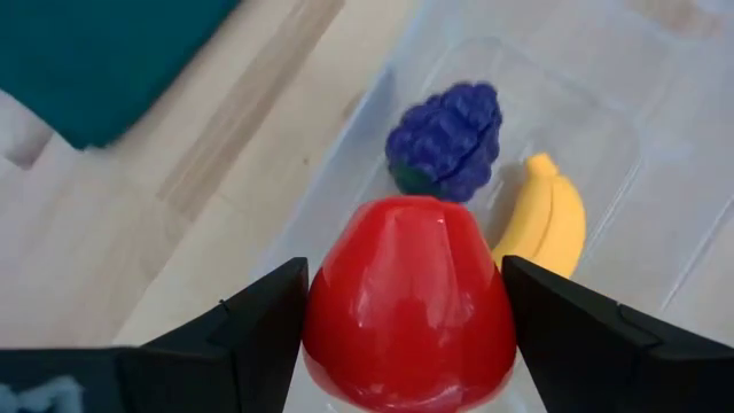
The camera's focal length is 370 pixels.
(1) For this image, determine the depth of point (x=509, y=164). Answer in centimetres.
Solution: 20.0 centimetres.
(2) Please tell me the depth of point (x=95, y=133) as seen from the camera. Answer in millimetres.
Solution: 193 millimetres.
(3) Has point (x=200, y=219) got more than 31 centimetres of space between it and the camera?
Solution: No.
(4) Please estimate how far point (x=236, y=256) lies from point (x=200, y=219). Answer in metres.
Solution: 0.029 metres.
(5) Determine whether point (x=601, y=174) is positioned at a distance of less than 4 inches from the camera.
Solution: No.
